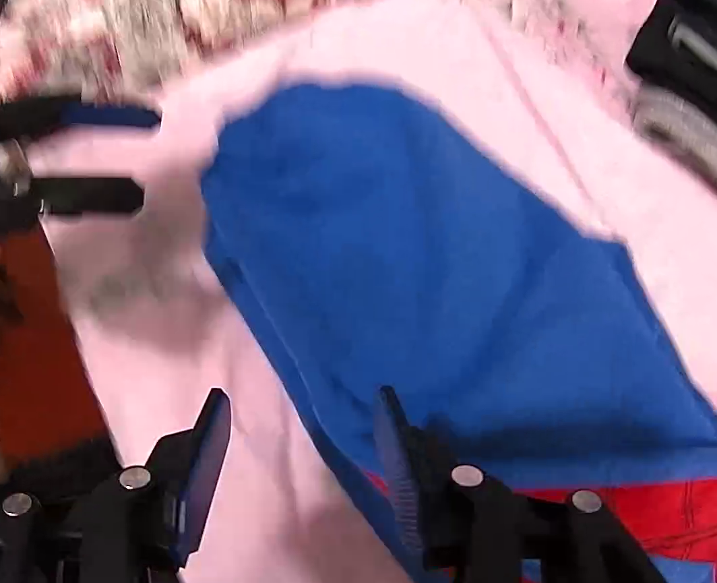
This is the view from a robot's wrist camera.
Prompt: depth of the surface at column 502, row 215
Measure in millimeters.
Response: 216 millimeters

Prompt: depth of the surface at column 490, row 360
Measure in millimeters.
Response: 187 millimeters

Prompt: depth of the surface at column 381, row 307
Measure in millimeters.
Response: 205 millimeters

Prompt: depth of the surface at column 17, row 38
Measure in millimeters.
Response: 262 millimeters

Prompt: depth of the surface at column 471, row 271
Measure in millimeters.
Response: 207 millimeters

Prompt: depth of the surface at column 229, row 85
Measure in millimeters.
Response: 351 millimeters

